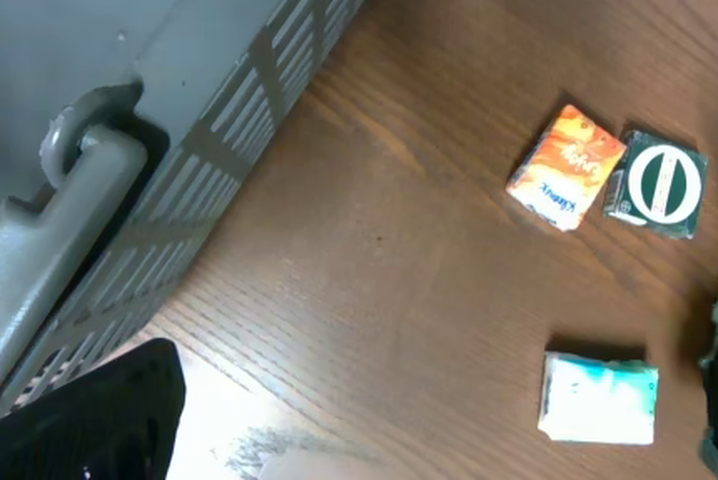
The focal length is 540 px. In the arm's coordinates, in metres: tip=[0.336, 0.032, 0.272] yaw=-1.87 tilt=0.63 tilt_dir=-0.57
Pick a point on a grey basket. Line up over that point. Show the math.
Grey basket: pixel (22, 321)
Going straight down, the gripper lands at: (359, 291)
Gap right in the picture ≈ -0.070 m
Gap up in the picture ≈ 0.009 m, ignoring height (the point only appears below the landing spot because of the viewpoint)
Picture right, in the arm's axes = (cos(yaw), sin(yaw)) = (cos(-1.87), sin(-1.87)) = (-0.295, -0.956)
Picture up, in the arm's axes = (-sin(yaw), cos(yaw)) = (0.956, -0.295)
Move = gap right × picture right + gap up × picture up = -0.070 × (-0.295, -0.956) + 0.009 × (0.956, -0.295) = (0.029, 0.064) m
Target = tip + move = (0.336, 0.032) + (0.029, 0.064) = (0.365, 0.096) m
Distance to move = √(0.029² + 0.064²) = 0.070 m
Lined up already (within 0.02 m)? 0.070 ≥ 0.02, so no
